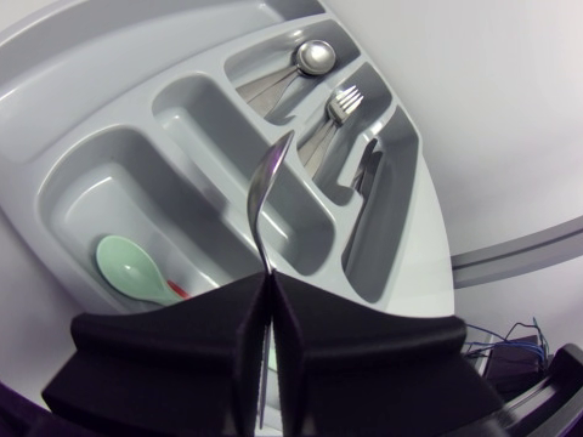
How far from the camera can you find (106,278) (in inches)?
3.96

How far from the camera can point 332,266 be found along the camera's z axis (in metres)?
0.156

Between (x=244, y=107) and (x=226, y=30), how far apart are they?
143 millimetres

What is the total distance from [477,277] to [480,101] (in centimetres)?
36.2

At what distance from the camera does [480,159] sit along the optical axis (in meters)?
0.534

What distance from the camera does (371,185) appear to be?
29.1cm

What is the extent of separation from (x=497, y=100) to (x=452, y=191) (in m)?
0.268

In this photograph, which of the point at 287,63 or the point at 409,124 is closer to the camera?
the point at 287,63

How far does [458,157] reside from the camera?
56.0 cm

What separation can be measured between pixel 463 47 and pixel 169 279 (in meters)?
0.607

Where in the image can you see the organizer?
[7,64]

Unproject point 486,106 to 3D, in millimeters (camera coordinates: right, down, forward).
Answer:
(424, -231, 447)

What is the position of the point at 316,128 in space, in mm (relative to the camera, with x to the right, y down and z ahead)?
(24, -84, 248)

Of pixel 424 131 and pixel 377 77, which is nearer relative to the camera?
pixel 377 77

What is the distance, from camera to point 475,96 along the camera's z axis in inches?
17.59

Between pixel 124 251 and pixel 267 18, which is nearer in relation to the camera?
pixel 124 251

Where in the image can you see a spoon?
(262, 180)

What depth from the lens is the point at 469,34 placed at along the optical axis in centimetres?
36.4

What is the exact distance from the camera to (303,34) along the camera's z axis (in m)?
0.243
